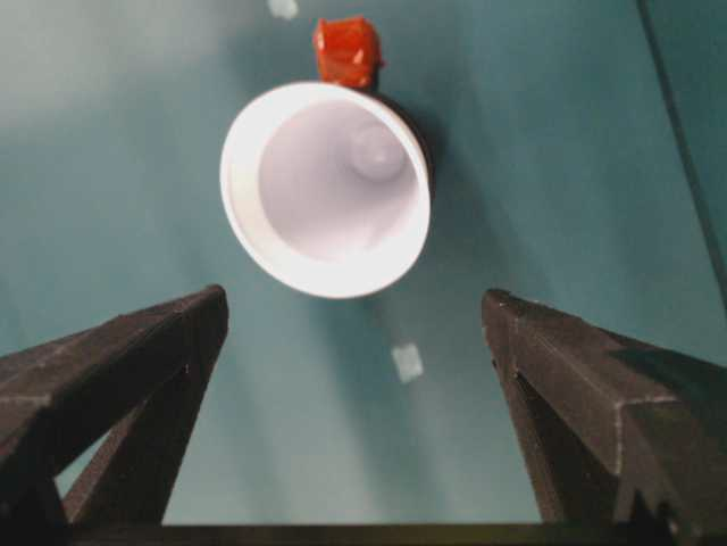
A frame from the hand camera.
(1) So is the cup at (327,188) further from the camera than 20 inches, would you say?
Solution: No.
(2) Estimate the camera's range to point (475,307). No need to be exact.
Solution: 14 inches.
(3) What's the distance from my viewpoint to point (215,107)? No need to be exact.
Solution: 14 inches.
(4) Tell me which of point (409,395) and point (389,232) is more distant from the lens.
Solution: Point (409,395).
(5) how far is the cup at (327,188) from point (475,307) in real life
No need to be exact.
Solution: 4 inches.
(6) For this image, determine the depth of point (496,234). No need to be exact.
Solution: 14 inches.
